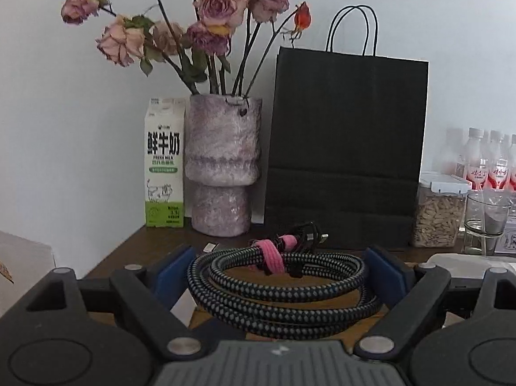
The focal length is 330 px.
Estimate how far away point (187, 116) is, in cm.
56.3
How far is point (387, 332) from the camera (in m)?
0.063
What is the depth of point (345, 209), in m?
0.533
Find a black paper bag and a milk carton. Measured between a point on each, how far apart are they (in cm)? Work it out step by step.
Black paper bag: at (349, 117), depth ≈ 51.6 cm
Milk carton: at (165, 113), depth ≈ 54.4 cm
Difference across the image ≈ 31.1 cm
Depth difference = 54.4 − 51.6 = 2.8 cm
Distance = √(difference across the image² + depth difference²) = √(31.1² + 2.8²) = 31.2 cm
